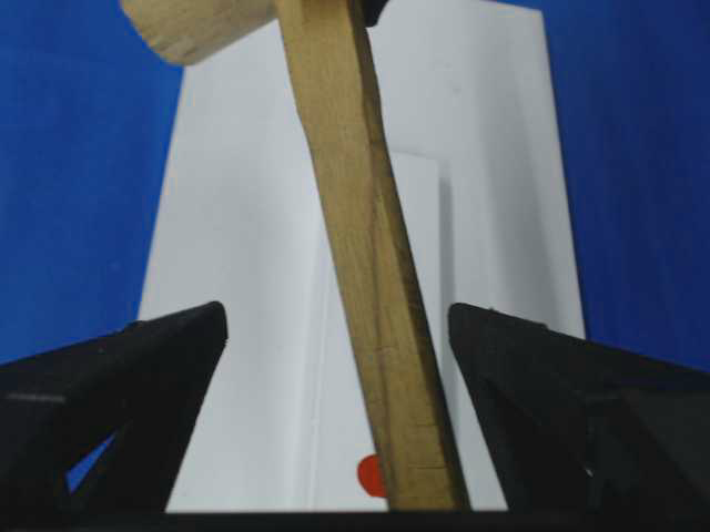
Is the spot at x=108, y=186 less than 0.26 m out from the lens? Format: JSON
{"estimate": false}
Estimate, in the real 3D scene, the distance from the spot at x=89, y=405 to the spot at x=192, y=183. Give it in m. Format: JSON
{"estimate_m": 0.292}
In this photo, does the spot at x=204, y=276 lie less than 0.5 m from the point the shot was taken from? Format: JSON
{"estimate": true}
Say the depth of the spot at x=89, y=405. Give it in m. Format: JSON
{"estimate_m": 0.087}
